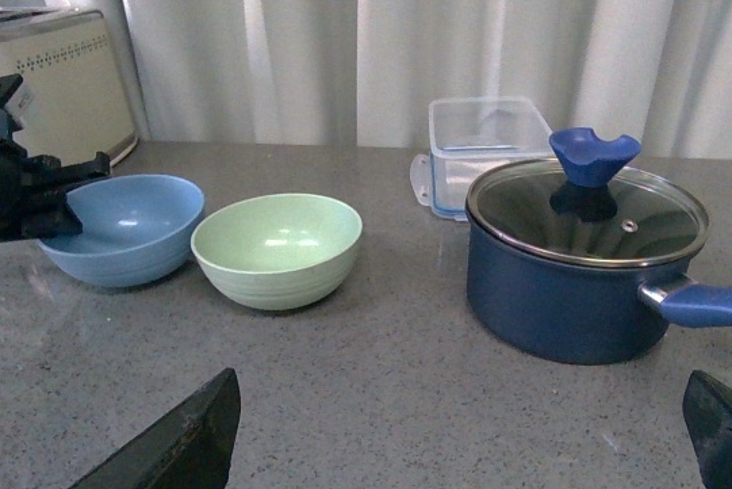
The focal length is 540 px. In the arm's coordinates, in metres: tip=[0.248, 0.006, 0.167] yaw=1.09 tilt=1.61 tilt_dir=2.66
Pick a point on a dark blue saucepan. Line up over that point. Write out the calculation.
Dark blue saucepan: pixel (544, 289)
Going straight down, the gripper lands: below the picture
Offset right in the picture: about 0.077 m
Offset up in the picture: about 0.229 m
Picture right, in the arm's axes = (cos(yaw), sin(yaw)) = (cos(1.09), sin(1.09)) = (0.462, 0.887)
Picture up, in the arm's axes = (-sin(yaw), cos(yaw)) = (-0.887, 0.462)
Move = offset right * picture right + offset up * picture up = 0.077 * (0.462, 0.887) + 0.229 * (-0.887, 0.462) = (-0.168, 0.174) m
Target = tip + move = (0.248, 0.006) + (-0.168, 0.174) = (0.080, 0.180) m
Distance to move = sqrt((-0.168)^2 + 0.174^2) = 0.242 m
Lined up before moving (within 0.02 m)? 0.242 >= 0.02, so no
